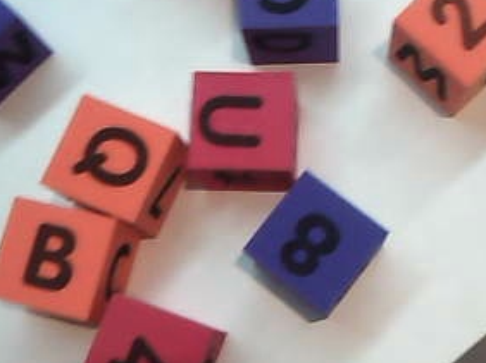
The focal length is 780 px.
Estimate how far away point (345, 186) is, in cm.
42.2
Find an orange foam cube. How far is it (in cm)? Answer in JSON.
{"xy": [62, 258], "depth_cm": 36.9}
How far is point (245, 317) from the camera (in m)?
0.411
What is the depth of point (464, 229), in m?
0.416
